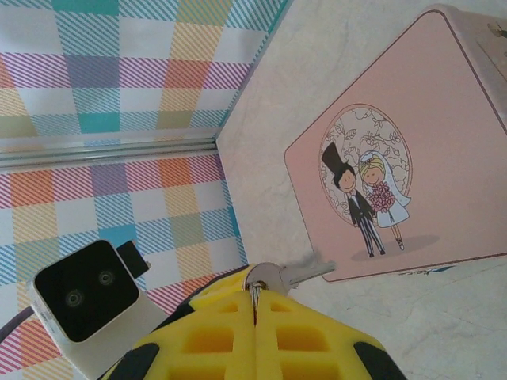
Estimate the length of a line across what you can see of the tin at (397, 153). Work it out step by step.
Real size ≈ 17.4 cm
Opposite edges: (369, 66), (434, 264)
Size in pixels = sqrt((434 - 369)^2 + (264 - 66)^2) = 208 px
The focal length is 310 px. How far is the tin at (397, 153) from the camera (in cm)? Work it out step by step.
Distance = focal length * real size / size in pixels = 310 * 17.4 / 208 = 25.9 cm
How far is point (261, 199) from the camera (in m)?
0.686
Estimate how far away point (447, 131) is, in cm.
21.8
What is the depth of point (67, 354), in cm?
15.3
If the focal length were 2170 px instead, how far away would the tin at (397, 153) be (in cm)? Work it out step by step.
Distance = focal length * real size / size in pixels = 2170 * 17.4 / 208 = 181.5 cm
